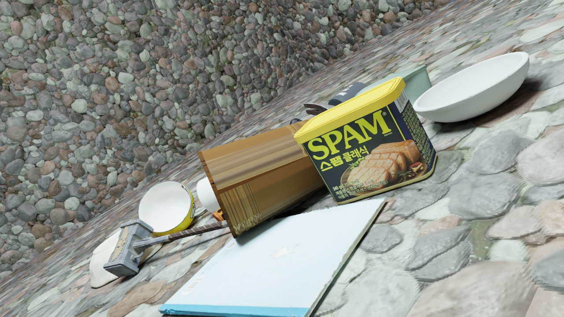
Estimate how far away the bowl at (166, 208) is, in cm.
85.0
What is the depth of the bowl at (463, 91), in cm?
53.9
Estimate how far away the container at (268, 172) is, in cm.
58.2
